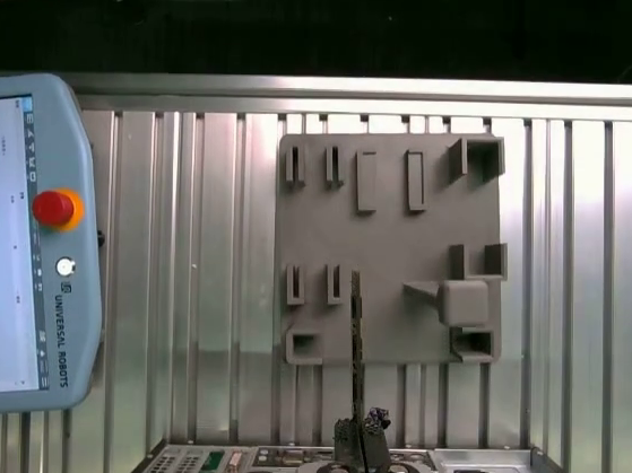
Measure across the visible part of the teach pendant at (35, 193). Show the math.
Physical size ≈ 29.3 cm
Edge pixels: (35, 75), (35, 410)
Apparent size = 410 - 75 = 335 px
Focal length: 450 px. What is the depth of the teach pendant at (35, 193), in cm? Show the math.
Distance from the camera = focal length · physical size / apparent size = 450 · 29.3 / 335 = 39.4 cm
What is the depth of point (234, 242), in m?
0.43
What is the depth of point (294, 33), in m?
1.24
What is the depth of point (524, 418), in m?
0.43
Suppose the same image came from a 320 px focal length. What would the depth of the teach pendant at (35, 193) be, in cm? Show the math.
Distance from the camera = focal length · physical size / apparent size = 320 · 29.3 / 335 = 28.0 cm
